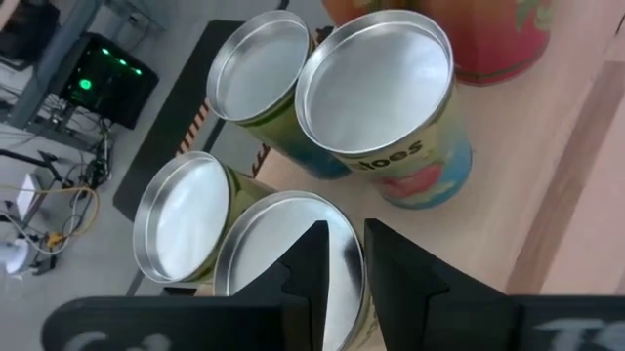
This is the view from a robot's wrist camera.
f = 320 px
Input: Grasp planning: width of the silver lid at (376, 77)?
A. 4.6 inches
B. 2.6 inches
Output: B.
Input: The silver lid at (376, 77) is how far from the camera?
A. 2.9 inches
B. 5.1 inches
Output: B.
Input: How far apart, point to point, are the can at (378, 106) and the silver lid at (376, 77)?
Output: 0.6 inches
Input: What depth does the camera see the can at (378, 106) at?
A. 2.6 inches
B. 4.9 inches
Output: B.
